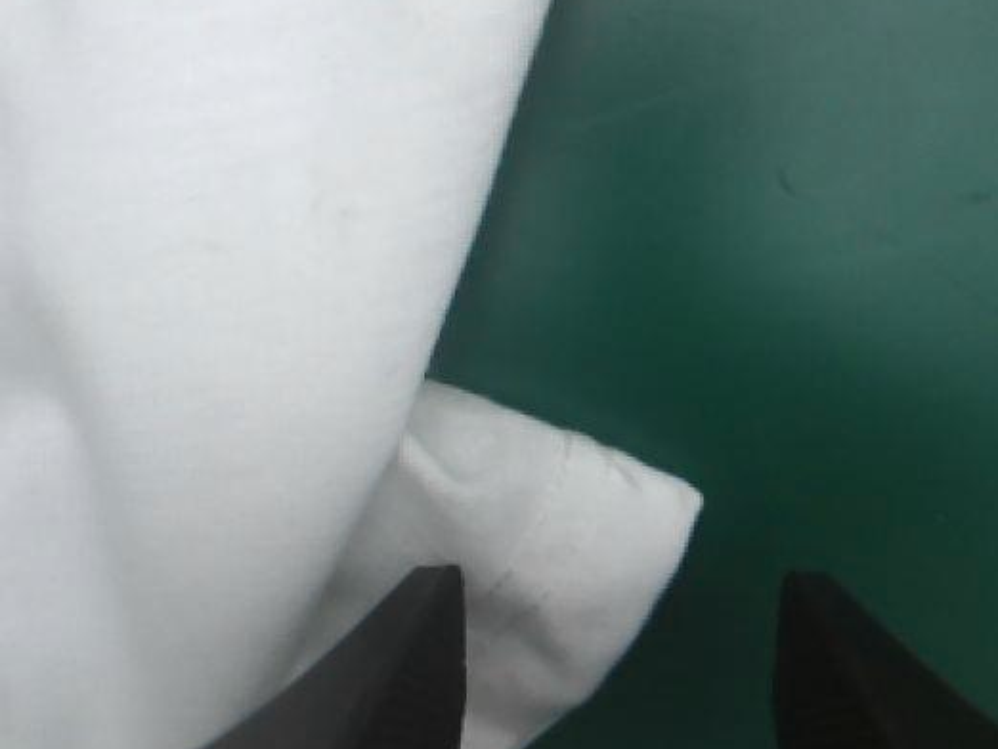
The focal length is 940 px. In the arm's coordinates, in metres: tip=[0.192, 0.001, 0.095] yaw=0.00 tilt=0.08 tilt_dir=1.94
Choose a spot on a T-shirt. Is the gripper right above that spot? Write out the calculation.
T-shirt: pixel (555, 520)
Spot straight below the gripper: (621, 607)
Offset right in the picture ≈ -0.009 m
Offset up in the picture ≈ 0.013 m
Picture right, in the arm's axes = (cos(yaw), sin(yaw)) = (cos(0.00), sin(0.00)) = (1.000, 0.000)
Picture up, in the arm's axes = (-sin(yaw), cos(yaw)) = (0.000, 1.000)
Move = offset right * picture right + offset up * picture up = -0.009 * (1.000, 0.000) + 0.013 * (0.000, 1.000) = (-0.009, 0.013) m
Goal = tip + move = (0.192, 0.001) + (-0.009, 0.013) = (0.183, 0.014) m
Length of the move = sqrt((-0.009)^2 + 0.013^2) = 0.016 m
Lined up (within 0.02 m)? 0.016 < 0.02, so yes
